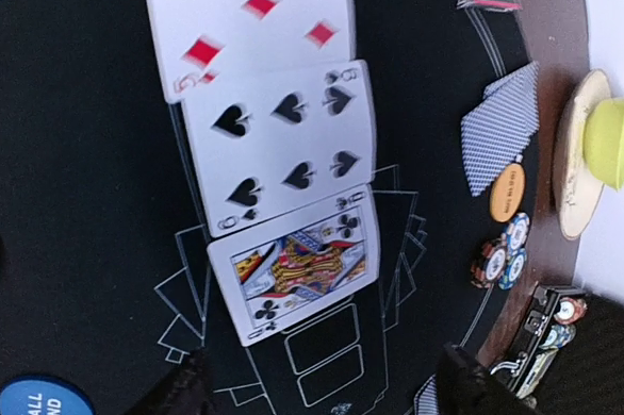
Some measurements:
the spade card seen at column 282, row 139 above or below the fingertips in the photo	Above.
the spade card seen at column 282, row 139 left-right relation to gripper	Left.
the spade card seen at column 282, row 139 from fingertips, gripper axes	1.8 centimetres to the left, 4.1 centimetres up, 8.0 centimetres forward.
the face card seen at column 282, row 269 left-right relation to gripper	Left.
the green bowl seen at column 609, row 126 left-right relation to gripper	Right.
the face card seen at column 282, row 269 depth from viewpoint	16.3 centimetres.
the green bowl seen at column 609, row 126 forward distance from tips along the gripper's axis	23.6 centimetres.
